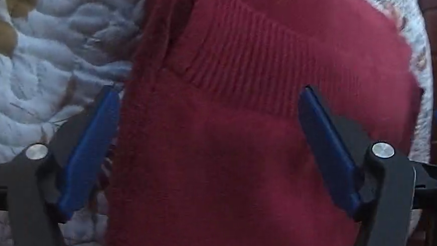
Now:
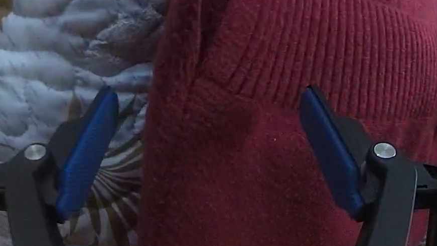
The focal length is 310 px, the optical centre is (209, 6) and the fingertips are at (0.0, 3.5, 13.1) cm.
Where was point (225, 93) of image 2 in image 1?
[181, 81]
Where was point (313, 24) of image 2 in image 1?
[248, 45]
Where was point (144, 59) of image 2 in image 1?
[123, 58]
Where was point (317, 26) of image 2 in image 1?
[251, 46]
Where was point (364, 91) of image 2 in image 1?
[282, 100]
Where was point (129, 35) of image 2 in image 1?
[116, 38]
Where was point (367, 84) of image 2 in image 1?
[286, 95]
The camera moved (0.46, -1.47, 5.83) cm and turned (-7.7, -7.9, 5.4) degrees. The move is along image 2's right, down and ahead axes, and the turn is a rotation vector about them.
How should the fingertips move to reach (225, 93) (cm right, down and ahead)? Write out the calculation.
Match in image 1: (181, 81)
Lens distortion: small
Corrected for the turn = (181, 81) rotated by (7.7, 7.9, -5.4) degrees = (229, 38)
Disparity in y = 38 - 93 = -55 px
Pixels from centre = 38 - 6 = 32 px
Depth = (focal length · move down - pixels from centre · move ahead) / disparity = (310 · (-1.47) - 32 · 5.83) / (-55) = (-455.7 - 186.56) / (-55) = -642.26 / (-55) = 11.7 cm
Right of the camera = (x - centre x) · depth / focal length = (225 - 209) · 11.7 / 310 = 0.6 cm
Down from the camera = (y - centre y) · depth / focal length = (93 - 6) · 11.7 / 310 = 3.3 cm
From the fingertips = (right, down, depth) - fingertips = (0.6, 3.3, 11.7) - (0.0, 3.5, 13.1) = (0.6, -0.2, -1.4) cm
Would the fingertips close on that exact spot? yes
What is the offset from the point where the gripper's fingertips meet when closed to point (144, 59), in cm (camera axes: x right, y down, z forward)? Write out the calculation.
Match in image 1: (123, 58)
Lens distortion: small
Corrected for the turn = (123, 58) rotated by (7.7, 7.9, -5.4) degrees = (172, 21)
Disparity in y = 21 - 59 = -38 px
Pixels from centre = 21 - 6 = 15 px
Depth = (focal length · move down - pixels from centre · move ahead) / disparity = (310 · (-1.47) - 15 · 5.83) / (-38) = (-455.7 - 87.45) / (-38) = -543.15 / (-38) = 14.3 cm
Right of the camera = (x - centre x) · depth / focal length = (144 - 209) · 14.3 / 310 = -3.0 cm
Down from the camera = (y - centre y) · depth / focal length = (59 - 6) · 14.3 / 310 = 2.4 cm
From the fingertips = (right, down, depth) - fingertips = (-3.0, 2.4, 14.3) - (0.0, 3.5, 13.1) = (-3.0, -1.1, 1.2) cm
Would the fingertips close on that exact spot? maybe
